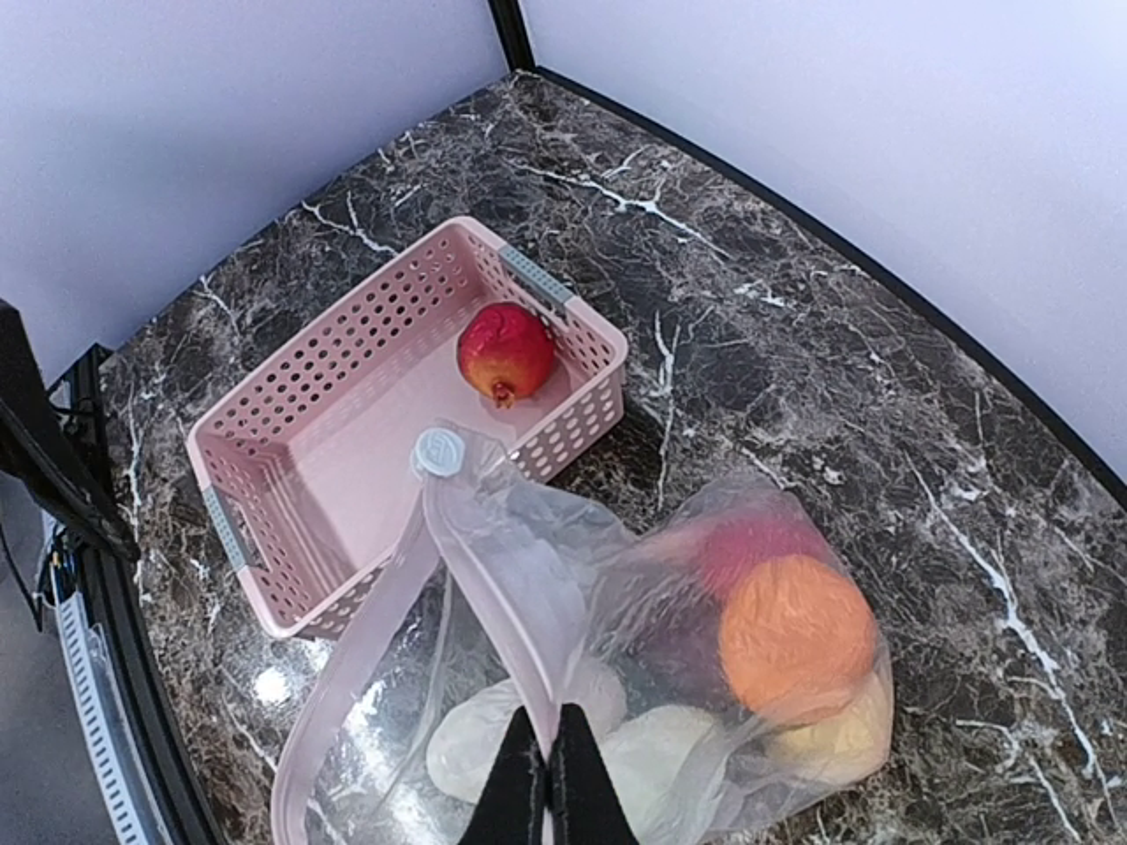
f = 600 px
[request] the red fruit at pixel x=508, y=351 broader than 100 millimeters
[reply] no
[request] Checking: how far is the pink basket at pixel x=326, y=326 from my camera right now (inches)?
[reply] about 17.9 inches
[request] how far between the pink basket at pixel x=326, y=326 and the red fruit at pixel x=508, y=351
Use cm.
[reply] about 15.3 centimeters
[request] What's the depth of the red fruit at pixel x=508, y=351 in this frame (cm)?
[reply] about 42.2 centimeters
